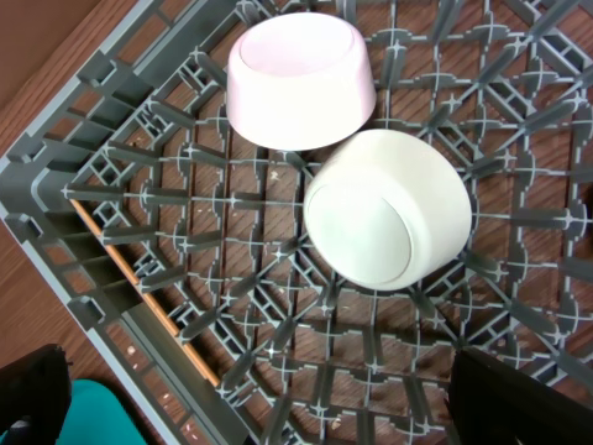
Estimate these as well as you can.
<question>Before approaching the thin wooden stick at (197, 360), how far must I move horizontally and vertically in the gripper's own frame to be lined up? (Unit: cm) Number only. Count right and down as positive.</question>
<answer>(-6.0, 21.1)</answer>
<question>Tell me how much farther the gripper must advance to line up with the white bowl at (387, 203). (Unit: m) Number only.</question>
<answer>0.159</answer>
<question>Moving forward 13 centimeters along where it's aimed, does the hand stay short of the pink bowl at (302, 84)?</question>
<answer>Yes.</answer>
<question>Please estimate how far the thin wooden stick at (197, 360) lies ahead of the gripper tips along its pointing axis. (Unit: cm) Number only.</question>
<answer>22.2</answer>
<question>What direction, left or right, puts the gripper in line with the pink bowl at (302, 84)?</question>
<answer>right</answer>
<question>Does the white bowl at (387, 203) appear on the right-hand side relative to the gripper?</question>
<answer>Yes.</answer>
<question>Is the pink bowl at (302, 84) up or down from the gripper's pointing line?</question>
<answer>up</answer>
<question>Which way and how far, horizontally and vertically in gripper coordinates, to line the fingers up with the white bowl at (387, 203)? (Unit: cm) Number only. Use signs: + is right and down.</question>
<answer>(7.9, 2.2)</answer>
